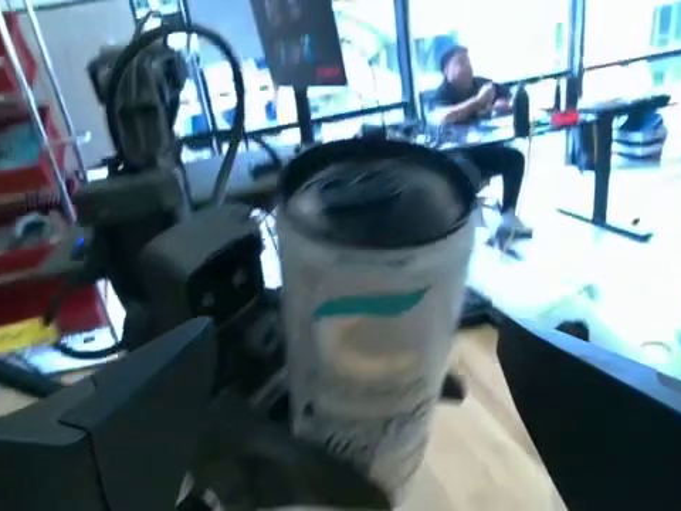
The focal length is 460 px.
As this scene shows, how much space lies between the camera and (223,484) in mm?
188

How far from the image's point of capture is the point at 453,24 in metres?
3.59

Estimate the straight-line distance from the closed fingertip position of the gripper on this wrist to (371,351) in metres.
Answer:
0.04

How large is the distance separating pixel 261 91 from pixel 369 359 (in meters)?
3.31

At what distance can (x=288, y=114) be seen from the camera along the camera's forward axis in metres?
3.28

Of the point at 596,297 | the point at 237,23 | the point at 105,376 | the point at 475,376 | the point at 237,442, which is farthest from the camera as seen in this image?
the point at 237,23

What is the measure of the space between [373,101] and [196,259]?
3601 mm

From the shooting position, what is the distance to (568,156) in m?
3.95

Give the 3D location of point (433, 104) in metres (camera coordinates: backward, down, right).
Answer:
(-3.202, -1.041, 0.635)

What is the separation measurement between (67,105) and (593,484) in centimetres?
282.4

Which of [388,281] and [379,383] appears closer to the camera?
[388,281]

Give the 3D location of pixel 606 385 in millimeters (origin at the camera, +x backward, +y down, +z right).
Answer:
(-74, 21, 42)

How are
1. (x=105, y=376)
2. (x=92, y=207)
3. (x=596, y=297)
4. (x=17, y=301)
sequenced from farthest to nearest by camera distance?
(x=596, y=297) → (x=17, y=301) → (x=92, y=207) → (x=105, y=376)

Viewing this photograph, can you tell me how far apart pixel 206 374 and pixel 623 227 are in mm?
3516

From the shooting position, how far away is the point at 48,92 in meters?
2.12

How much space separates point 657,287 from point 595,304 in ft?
1.15

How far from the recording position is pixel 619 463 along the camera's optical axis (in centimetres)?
7.2

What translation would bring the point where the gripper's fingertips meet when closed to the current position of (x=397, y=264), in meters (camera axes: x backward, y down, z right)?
(-0.015, -0.016, 0.010)

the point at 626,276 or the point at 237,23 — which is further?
the point at 237,23

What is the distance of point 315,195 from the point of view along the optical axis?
133mm

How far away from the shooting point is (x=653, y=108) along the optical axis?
107.85 inches

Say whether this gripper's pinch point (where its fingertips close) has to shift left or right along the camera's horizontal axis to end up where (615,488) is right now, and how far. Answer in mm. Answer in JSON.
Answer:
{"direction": "right", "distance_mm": 37}

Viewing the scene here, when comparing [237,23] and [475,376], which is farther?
[237,23]

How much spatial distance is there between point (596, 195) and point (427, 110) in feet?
4.30

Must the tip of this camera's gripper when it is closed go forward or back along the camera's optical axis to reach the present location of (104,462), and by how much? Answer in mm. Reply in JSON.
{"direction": "back", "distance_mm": 50}

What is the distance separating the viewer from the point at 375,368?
5.80 inches

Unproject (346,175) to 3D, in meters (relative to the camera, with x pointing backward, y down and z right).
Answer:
(-0.137, -0.024, 0.002)
